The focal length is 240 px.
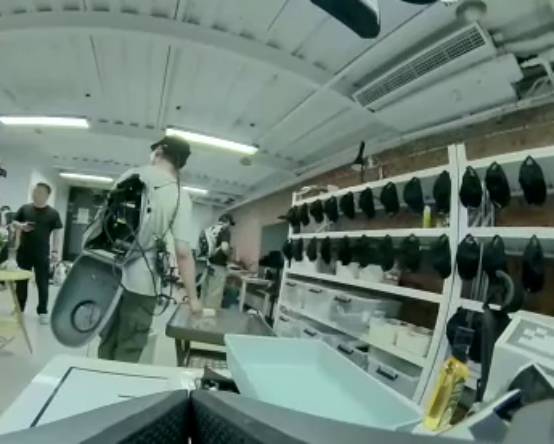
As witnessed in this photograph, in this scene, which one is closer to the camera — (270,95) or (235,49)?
(235,49)

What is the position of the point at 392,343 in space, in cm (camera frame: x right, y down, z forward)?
(96.6, 89.5, 181.8)

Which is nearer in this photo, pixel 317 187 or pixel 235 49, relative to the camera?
pixel 235 49

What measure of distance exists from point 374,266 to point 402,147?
1553 millimetres

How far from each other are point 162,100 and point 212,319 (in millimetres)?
2920

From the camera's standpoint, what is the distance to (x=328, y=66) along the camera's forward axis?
2.434 meters

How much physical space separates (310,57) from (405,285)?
226.9cm

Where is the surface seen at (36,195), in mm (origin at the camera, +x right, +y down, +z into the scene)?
(-2592, -445, 1850)

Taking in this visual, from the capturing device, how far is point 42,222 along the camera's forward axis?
6.191ft

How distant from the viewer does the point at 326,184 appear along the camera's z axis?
13.525 ft

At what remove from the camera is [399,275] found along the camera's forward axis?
7.323 feet

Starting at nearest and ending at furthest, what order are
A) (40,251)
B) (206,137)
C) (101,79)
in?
1. (40,251)
2. (101,79)
3. (206,137)

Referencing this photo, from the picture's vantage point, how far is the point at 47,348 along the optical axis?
1.348 meters

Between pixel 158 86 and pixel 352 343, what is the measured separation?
3517 mm

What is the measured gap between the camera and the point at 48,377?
253mm

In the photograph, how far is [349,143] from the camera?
379.4 cm

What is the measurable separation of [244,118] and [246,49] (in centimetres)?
147.4

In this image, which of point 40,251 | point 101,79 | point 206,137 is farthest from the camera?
point 206,137

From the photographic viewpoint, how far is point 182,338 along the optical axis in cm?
110.6

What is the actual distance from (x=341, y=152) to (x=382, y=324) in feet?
8.972

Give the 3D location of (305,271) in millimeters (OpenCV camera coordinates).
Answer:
(370, 594, 3074)

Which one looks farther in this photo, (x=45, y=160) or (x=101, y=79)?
(x=45, y=160)

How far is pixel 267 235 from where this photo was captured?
4.778m
